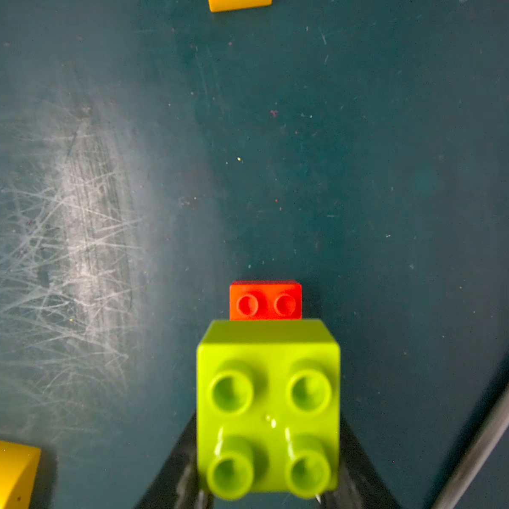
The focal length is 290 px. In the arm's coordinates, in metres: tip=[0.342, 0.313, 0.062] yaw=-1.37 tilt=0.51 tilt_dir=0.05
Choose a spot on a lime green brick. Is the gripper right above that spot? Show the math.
Lime green brick: pixel (267, 407)
Spot straight below the gripper: (260, 412)
Gap right in the picture ≈ -0.001 m
Gap up in the picture ≈ 0.015 m
Picture right, in the arm's axes = (cos(yaw), sin(yaw)) = (cos(-1.37), sin(-1.37)) = (0.199, -0.980)
Picture up, in the arm's axes = (-sin(yaw), cos(yaw)) = (0.980, 0.199)
Move = gap right * picture right + gap up * picture up = -0.001 * (0.199, -0.980) + 0.015 * (0.980, 0.199) = (0.015, 0.004) m
Goal = tip + move = (0.342, 0.313) + (0.015, 0.004) = (0.357, 0.317) m
Length of the move = sqrt(0.015^2 + 0.004^2) = 0.016 m
Lined up (within 0.02 m)? 0.016 < 0.02, so yes
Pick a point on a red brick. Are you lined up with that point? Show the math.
Red brick: pixel (265, 300)
Spot straight below the gripper: (260, 412)
Gap right in the picture ≈ 0.004 m
Gap up in the picture ≈ 0.031 m
Picture right, in the arm's axes = (cos(yaw), sin(yaw)) = (cos(-1.37), sin(-1.37)) = (0.199, -0.980)
Picture up, in the arm's axes = (-sin(yaw), cos(yaw)) = (0.980, 0.199)
Move = gap right * picture right + gap up * picture up = 0.004 * (0.199, -0.980) + 0.031 * (0.980, 0.199) = (0.031, 0.002) m
Goal = tip + move = (0.342, 0.313) + (0.031, 0.002) = (0.373, 0.315) m
Length of the move = sqrt(0.031^2 + 0.002^2) = 0.031 m
Lined up (within 0.02 m)? 0.031 >= 0.02, so no
